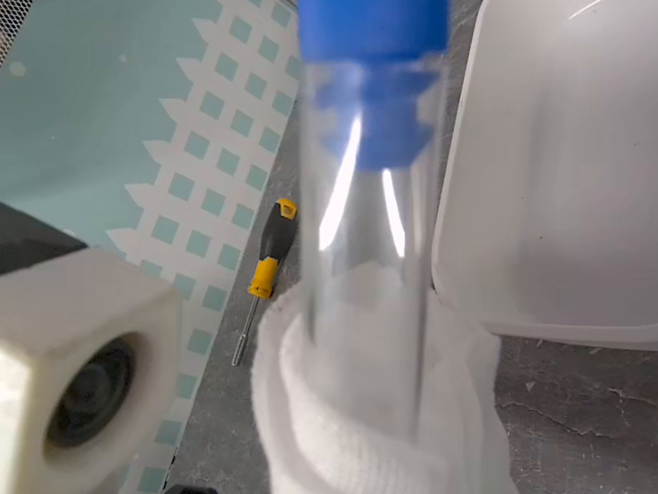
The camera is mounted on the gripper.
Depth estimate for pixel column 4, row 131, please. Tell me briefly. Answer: Looks like 60.8 cm.
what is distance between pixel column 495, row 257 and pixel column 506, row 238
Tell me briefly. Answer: Looks like 1.6 cm.
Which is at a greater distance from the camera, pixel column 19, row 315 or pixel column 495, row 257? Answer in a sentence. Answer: Pixel column 495, row 257 is further.
